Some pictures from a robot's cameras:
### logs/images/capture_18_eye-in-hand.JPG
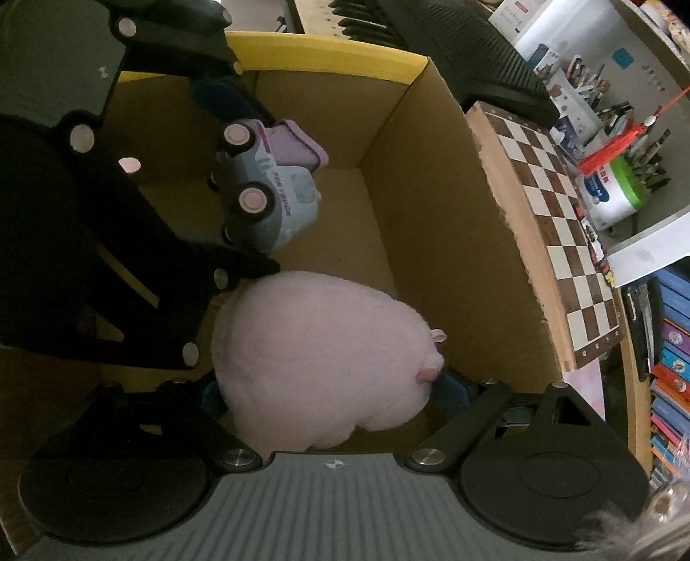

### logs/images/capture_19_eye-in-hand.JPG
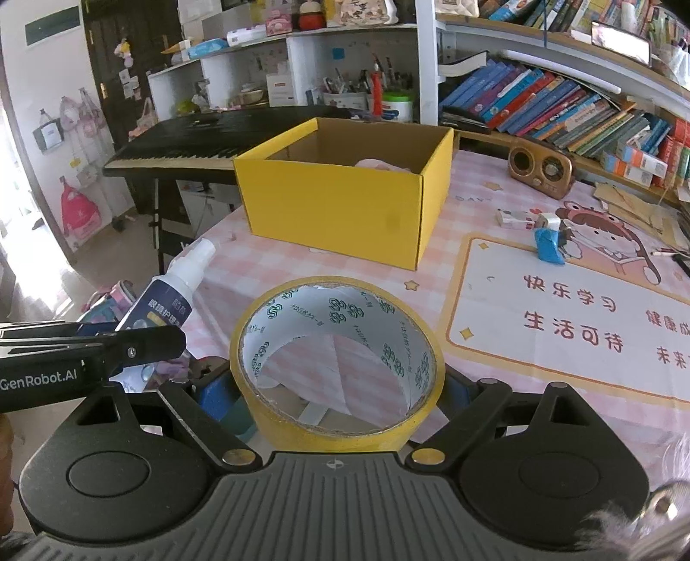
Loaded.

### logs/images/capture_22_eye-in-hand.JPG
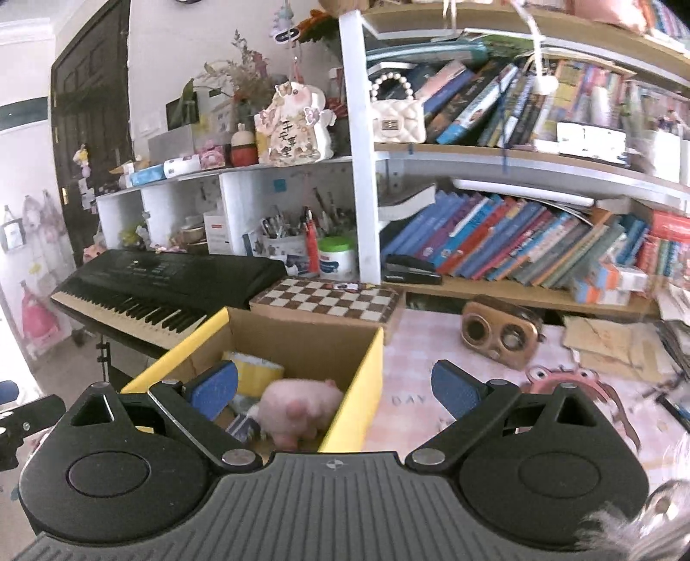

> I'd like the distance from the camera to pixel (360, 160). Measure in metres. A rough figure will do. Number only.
0.56
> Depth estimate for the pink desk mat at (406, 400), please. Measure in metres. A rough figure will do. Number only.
0.41
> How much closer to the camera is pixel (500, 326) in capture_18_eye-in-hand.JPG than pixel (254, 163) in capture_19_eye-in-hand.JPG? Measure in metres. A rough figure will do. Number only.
0.22
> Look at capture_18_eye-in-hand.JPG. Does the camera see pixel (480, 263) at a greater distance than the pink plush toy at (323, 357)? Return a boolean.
true
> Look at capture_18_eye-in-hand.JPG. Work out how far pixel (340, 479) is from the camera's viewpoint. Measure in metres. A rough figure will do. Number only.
0.05
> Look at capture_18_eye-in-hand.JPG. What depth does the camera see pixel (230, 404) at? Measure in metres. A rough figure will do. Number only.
0.10
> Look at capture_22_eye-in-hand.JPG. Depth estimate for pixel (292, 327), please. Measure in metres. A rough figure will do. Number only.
0.42
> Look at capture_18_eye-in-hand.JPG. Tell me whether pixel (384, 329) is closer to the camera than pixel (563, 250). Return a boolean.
true
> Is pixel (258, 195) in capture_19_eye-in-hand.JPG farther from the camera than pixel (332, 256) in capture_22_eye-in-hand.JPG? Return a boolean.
false
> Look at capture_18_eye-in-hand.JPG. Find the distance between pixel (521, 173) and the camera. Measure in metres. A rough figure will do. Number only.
0.25
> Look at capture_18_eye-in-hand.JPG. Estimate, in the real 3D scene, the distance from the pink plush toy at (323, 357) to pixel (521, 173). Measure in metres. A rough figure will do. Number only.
0.26
